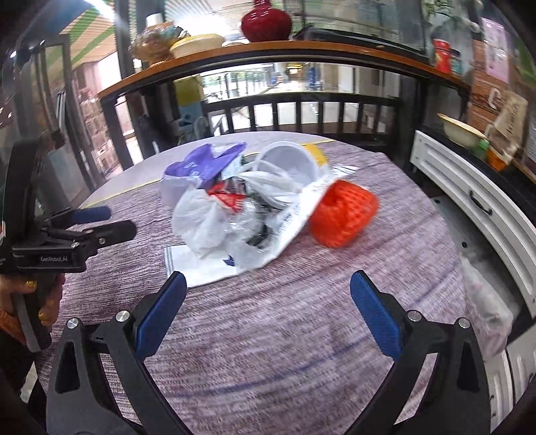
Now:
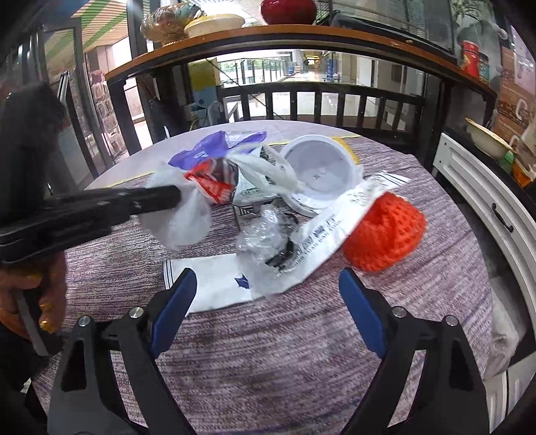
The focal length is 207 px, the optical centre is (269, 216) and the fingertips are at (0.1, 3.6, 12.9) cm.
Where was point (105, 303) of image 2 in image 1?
[113, 292]
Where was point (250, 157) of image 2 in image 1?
[231, 165]
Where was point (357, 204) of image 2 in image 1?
[318, 193]
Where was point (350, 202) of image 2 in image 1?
[312, 192]
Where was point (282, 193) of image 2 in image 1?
[259, 191]
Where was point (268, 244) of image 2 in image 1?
[248, 228]
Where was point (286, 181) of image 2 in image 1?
[261, 182]
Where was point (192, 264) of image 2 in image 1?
[189, 250]
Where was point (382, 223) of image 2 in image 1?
[336, 204]
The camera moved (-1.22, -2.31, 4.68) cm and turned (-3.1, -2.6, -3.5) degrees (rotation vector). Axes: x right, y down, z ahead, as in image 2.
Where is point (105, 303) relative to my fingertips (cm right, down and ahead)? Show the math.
Same point in image 1: (113, 292)
Lens distortion: too large to triangulate
Estimated depth ≈ 15.6 cm
Right of the camera ≈ -17.9 cm
Down from the camera ≈ 9.5 cm
From the fingertips = (right, down, depth) − fingertips = (-17.9, 9.5, 15.6) − (0.1, 3.6, 12.9) = (-18.0, 5.9, 2.7) cm
Is that point where the fingertips would close? no
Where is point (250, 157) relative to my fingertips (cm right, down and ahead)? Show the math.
Same point in image 1: (231, 165)
Lens distortion: small
Without the rotation = (231, 165) rotated by (3.1, 2.6, 3.5) degrees = (244, 151)
Disparity in x = 244 − 250 = -6 px, too small to triangulate
Estimated depth ≈ 16.0 cm
Right of the camera = (x − centre x) × depth ÷ focal length = (250 − 269) × 16.0 ÷ 207 = -1.5 cm
Down from the camera = (y − centre y) × depth ÷ focal length = (157 − 216) × 16.0 ÷ 207 = -4.6 cm
From the fingertips = (right, down, depth) − fingertips = (-1.5, -4.6, 16.0) − (0.1, 3.6, 12.9) = (-1.6, -8.2, 3.1) cm
Is that point where the fingertips would close? no
